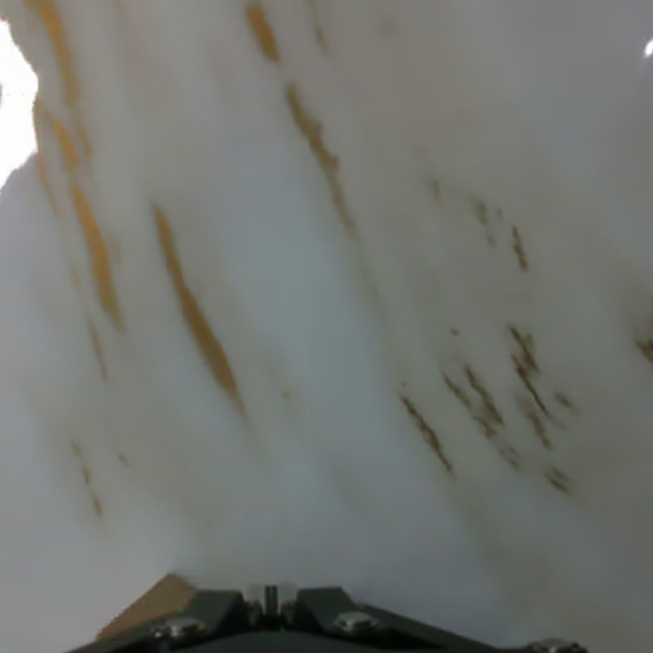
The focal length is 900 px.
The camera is 29 centimetres above the table.
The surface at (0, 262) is 0 centimetres above the table.
